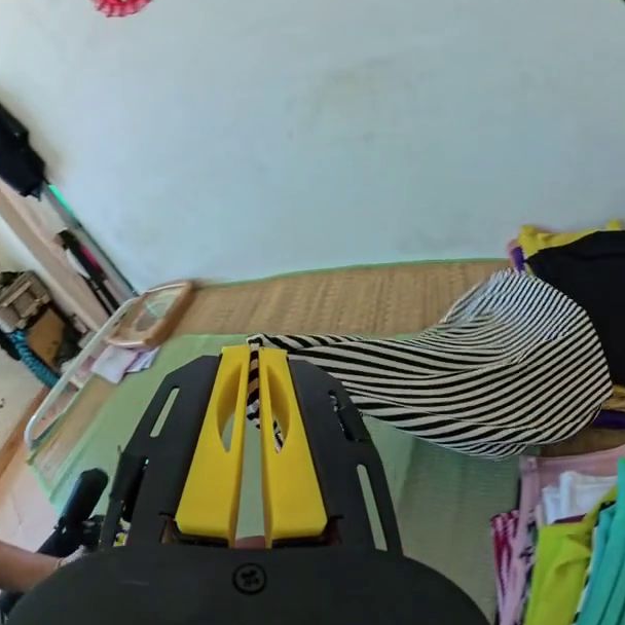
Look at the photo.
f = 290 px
In camera coordinates, the spot at pixel 408,474 has a depth of 392 mm.
Comparing how far the spot at pixel 474,502 and the spot at pixel 287,137 are from the camera, the nearer is the spot at pixel 474,502.
As the crow flies, the spot at pixel 287,137 to the spot at pixel 408,474 is 729 mm.
Of the spot at pixel 78,216 and the spot at pixel 15,426, the camera is closer to the spot at pixel 78,216.
Between the spot at pixel 457,465 and the spot at pixel 379,332, the one that lies farther from the camera is the spot at pixel 379,332.
The distance from the spot at pixel 457,465 to the spot at pixel 15,426 is 3697 mm.
Between the spot at pixel 474,502 and the spot at pixel 78,216, the distance is 1667 mm.
